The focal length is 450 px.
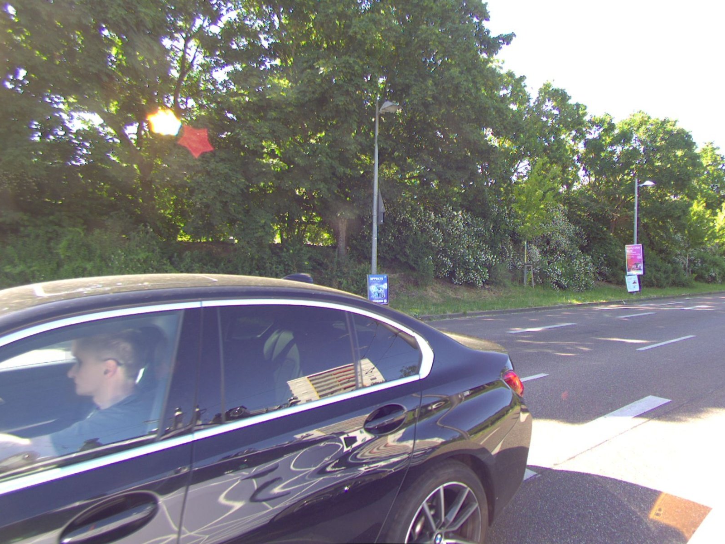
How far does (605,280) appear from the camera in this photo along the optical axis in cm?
2807

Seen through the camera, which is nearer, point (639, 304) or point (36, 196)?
point (36, 196)

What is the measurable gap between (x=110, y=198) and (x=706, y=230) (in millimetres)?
39944

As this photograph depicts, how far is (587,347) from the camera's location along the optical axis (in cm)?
867

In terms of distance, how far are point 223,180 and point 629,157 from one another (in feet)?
81.6

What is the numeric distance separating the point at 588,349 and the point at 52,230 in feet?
48.0

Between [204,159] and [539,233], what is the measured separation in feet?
52.1

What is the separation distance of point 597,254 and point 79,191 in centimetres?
2796

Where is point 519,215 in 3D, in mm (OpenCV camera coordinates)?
(9179, -3167, 25713)

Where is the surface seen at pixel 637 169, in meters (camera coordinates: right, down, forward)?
(18.23, -6.51, 28.86)

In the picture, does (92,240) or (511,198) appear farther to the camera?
(511,198)

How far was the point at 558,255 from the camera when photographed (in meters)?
25.6

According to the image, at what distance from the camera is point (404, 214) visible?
776 inches

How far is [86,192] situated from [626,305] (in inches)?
830

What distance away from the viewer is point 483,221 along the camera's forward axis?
24052 millimetres

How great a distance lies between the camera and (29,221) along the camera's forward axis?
44.9 ft

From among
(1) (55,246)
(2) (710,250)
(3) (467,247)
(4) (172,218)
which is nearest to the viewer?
(1) (55,246)

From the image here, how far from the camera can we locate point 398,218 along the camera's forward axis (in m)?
19.3

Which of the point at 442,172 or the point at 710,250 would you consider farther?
the point at 710,250

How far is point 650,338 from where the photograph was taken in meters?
9.57

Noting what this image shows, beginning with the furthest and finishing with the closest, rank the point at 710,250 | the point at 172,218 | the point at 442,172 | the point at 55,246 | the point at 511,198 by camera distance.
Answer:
1. the point at 710,250
2. the point at 511,198
3. the point at 172,218
4. the point at 442,172
5. the point at 55,246

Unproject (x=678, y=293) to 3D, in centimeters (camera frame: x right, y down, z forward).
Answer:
(1838, 119, 2537)

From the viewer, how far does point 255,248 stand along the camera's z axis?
1377cm
